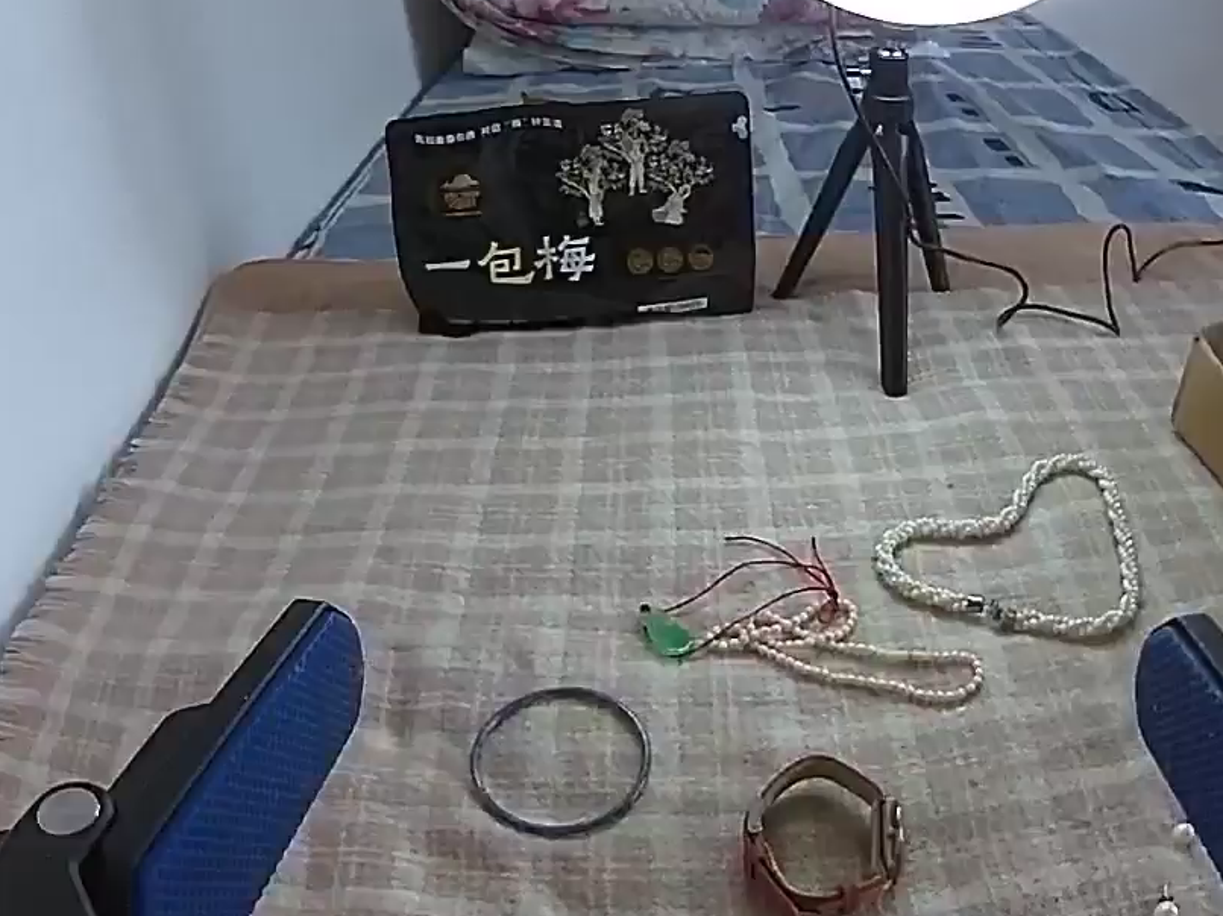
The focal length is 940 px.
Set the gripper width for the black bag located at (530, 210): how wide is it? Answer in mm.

143 millimeters.

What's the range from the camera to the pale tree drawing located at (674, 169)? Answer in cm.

59.3 centimeters.

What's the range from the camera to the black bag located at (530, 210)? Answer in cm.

59.0 centimeters.

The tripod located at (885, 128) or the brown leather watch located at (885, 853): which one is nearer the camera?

The brown leather watch.

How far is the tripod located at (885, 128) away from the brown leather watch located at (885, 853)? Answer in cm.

40.8 centimeters.

